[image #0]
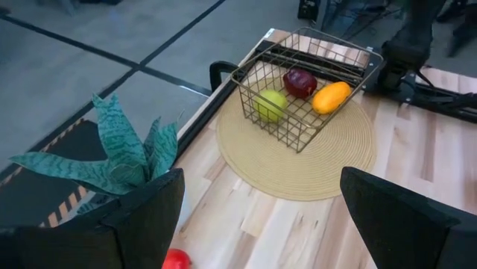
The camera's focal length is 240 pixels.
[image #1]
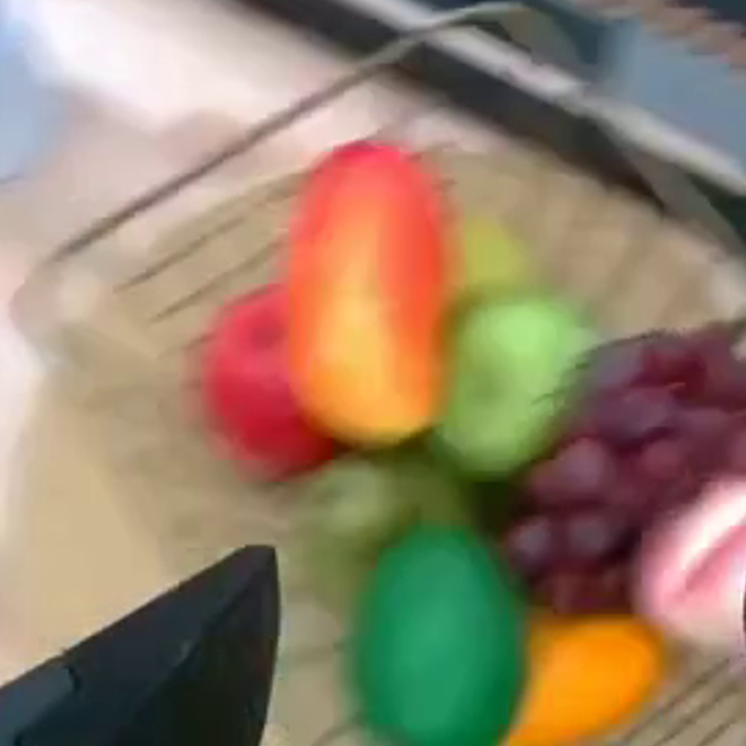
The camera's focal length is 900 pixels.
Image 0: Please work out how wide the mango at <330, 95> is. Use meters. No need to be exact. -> 0.06 m
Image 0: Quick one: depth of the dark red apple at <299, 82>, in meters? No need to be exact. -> 0.59 m
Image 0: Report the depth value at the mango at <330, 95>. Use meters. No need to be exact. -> 0.57 m
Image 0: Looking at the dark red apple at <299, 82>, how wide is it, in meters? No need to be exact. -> 0.08 m
